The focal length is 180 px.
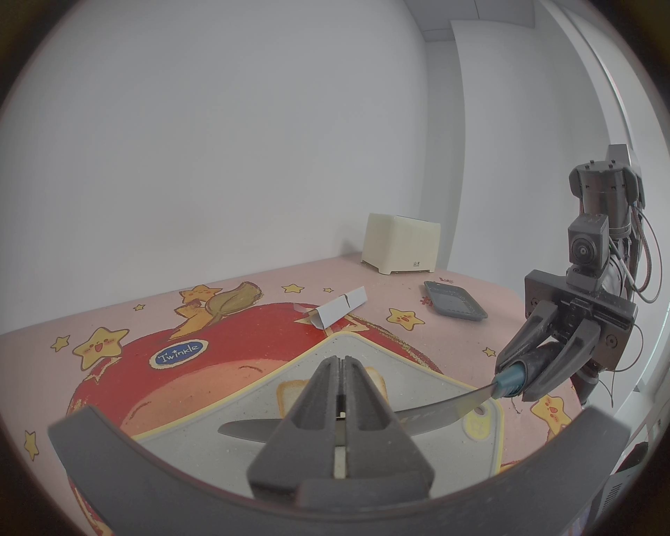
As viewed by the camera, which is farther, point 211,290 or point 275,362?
point 211,290

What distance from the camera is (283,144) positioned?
35.8cm

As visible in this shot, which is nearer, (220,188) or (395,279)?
(220,188)

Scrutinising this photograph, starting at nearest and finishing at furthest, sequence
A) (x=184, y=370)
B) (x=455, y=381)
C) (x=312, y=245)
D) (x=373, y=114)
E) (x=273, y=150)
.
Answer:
1. (x=184, y=370)
2. (x=455, y=381)
3. (x=273, y=150)
4. (x=312, y=245)
5. (x=373, y=114)

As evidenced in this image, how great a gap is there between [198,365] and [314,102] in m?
0.581

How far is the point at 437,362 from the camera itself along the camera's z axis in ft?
0.588

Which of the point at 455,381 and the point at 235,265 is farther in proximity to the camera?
the point at 235,265

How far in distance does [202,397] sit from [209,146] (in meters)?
0.359

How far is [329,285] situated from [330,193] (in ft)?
0.957

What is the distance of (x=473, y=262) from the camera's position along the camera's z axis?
1103 mm

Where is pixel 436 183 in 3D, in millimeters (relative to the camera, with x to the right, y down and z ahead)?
(729, -618, 1186)

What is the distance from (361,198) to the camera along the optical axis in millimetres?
644

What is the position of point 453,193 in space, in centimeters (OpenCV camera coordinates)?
(81.4, -51.6, 111.2)

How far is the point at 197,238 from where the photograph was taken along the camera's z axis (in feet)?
0.890

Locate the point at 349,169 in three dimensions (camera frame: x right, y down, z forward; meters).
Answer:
(0.039, -0.317, 0.555)

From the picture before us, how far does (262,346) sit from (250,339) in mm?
19

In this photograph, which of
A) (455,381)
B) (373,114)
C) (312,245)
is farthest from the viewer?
(373,114)

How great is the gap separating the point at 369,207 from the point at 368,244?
0.239m

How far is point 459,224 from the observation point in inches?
43.67

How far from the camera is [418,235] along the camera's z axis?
19.34 inches

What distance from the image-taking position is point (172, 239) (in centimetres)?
23.6

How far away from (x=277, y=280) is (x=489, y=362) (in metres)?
0.378

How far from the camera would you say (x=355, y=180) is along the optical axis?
59.1 cm
